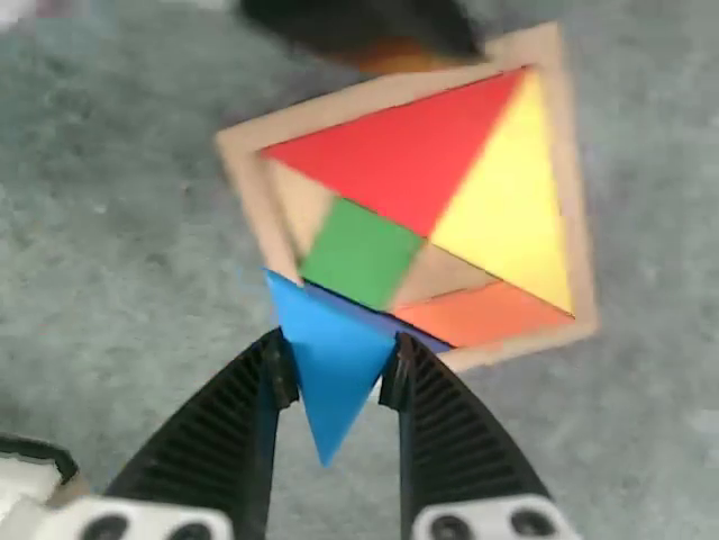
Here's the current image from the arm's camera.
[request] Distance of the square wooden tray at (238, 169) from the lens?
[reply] 19.0 centimeters
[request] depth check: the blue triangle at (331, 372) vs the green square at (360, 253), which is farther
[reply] the green square
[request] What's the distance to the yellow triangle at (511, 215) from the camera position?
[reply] 20.2 centimeters
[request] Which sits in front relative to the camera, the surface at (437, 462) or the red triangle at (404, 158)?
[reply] the surface at (437, 462)
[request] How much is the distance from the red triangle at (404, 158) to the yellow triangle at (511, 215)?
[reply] 4.9 centimeters
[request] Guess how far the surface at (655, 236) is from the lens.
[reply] 22.0 centimeters
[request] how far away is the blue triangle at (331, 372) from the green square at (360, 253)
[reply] 8.8 centimeters
